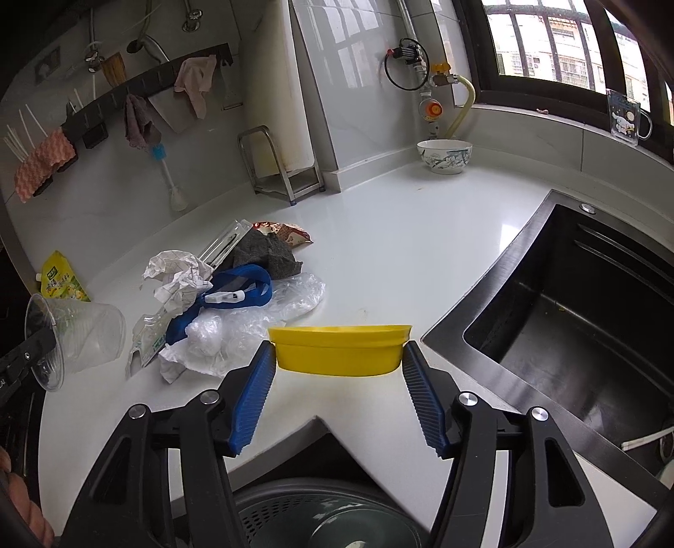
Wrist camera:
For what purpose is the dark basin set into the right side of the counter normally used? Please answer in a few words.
Washing dishes and food

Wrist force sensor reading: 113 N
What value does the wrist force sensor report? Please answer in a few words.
113 N

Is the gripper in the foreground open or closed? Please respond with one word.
Open

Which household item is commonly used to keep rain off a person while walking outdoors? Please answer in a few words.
An umbrella

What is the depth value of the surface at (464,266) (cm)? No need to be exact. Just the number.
24

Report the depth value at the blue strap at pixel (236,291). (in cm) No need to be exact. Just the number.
20

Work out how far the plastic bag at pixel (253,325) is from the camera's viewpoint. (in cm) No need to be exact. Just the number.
20

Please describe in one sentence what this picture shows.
A two-fingered gripper holds a yellow plastic object above a white kitchen counter, with a pile of assorted packaging on the left and a dark sink on the right.

